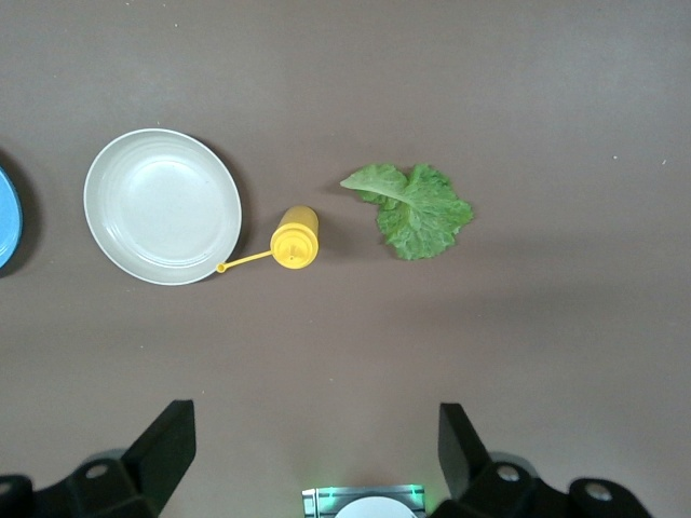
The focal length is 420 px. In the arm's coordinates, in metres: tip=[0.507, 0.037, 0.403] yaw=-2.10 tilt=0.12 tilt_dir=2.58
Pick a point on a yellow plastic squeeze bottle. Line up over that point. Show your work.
Yellow plastic squeeze bottle: at (294, 250)
Where the gripper would land: (338, 234)
Offset right in the image ≈ -0.040 m
Offset up in the image ≈ 0.010 m, after correcting for the viewing angle (in raw pixels, the point is below the landing spot)
Image right, in the arm's axes = (cos(yaw), sin(yaw)) = (cos(-2.10), sin(-2.10)) = (-0.505, -0.863)
Image up, in the arm's axes = (-sin(yaw), cos(yaw)) = (0.863, -0.505)
Move = offset right × image right + offset up × image up = -0.040 × (-0.505, -0.863) + 0.010 × (0.863, -0.505) = (0.029, 0.029) m
Target = tip + move = (0.507, 0.037) + (0.029, 0.029) = (0.536, 0.066) m
Distance to move = √(0.029² + 0.029²) = 0.041 m
Lined up to begin with (within 0.02 m)? 0.041 ≥ 0.02, so no
